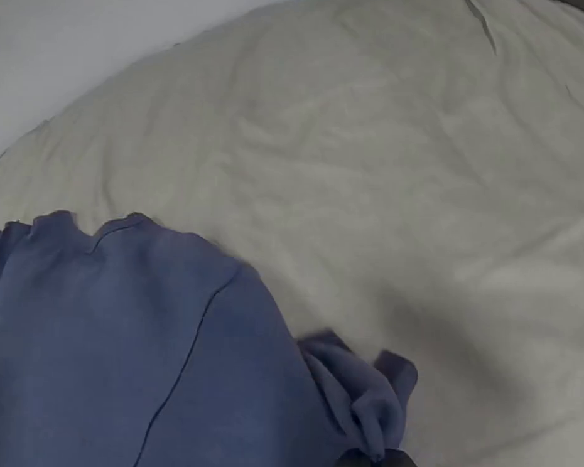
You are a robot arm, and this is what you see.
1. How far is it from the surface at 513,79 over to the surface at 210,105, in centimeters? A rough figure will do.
The distance is about 35 centimeters.
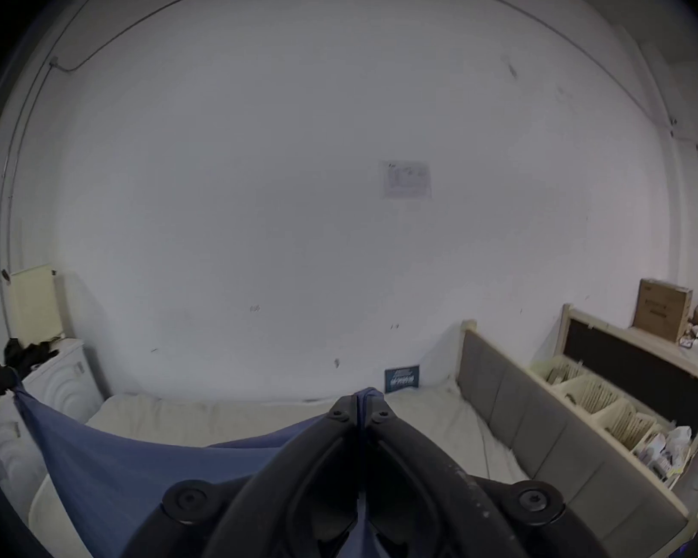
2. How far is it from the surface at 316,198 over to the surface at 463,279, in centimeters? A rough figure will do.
The distance is about 75 centimeters.
